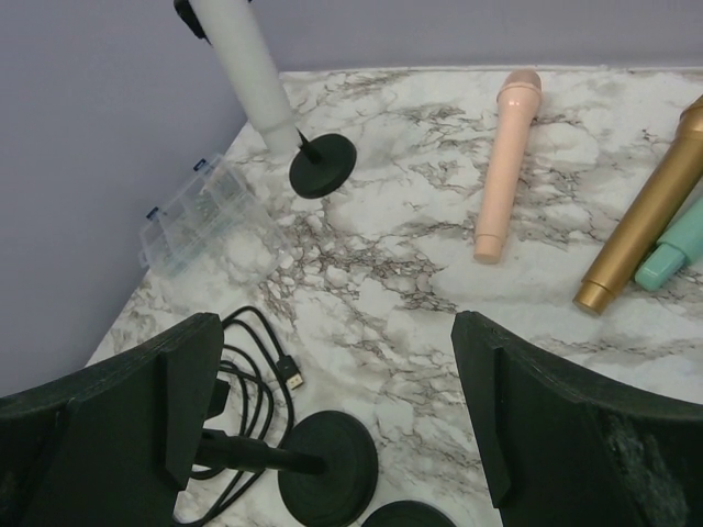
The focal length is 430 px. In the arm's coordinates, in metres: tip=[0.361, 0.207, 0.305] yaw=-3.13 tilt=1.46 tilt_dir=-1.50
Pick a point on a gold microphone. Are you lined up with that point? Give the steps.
Gold microphone: pixel (677, 175)
Spot straight below the gripper: (504, 451)
Gap right in the image: about 0.193 m
Gap up in the image: about 0.197 m
Image right, in the arm's axes = (cos(yaw), sin(yaw)) = (cos(-3.13), sin(-3.13)) = (-1.000, -0.012)
Image up, in the arm's axes = (-sin(yaw), cos(yaw)) = (0.012, -1.000)
Move = gap right * image right + gap up * image up = 0.193 * (-1.000, -0.012) + 0.197 * (0.012, -1.000) = (-0.191, -0.199) m
Target = tip + move = (0.361, 0.207) + (-0.191, -0.199) = (0.170, 0.008) m
Length of the move = sqrt((-0.191)^2 + (-0.199)^2) = 0.276 m
Lined up (within 0.02 m)? 0.276 >= 0.02, so no
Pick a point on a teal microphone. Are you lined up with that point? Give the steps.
Teal microphone: pixel (679, 246)
Spot straight below the gripper: (504, 451)
Gap right in the image: about 0.173 m
Gap up in the image: about 0.133 m
Image right, in the arm's axes = (cos(yaw), sin(yaw)) = (cos(-3.13), sin(-3.13)) = (-1.000, -0.012)
Image up, in the arm's axes = (-sin(yaw), cos(yaw)) = (0.012, -1.000)
Move = gap right * image right + gap up * image up = 0.173 * (-1.000, -0.012) + 0.133 * (0.012, -1.000) = (-0.171, -0.135) m
Target = tip + move = (0.361, 0.207) + (-0.171, -0.135) = (0.190, 0.072) m
Length of the move = sqrt((-0.171)^2 + (-0.135)^2) = 0.218 m
Lined up (within 0.02 m)? 0.218 >= 0.02, so no
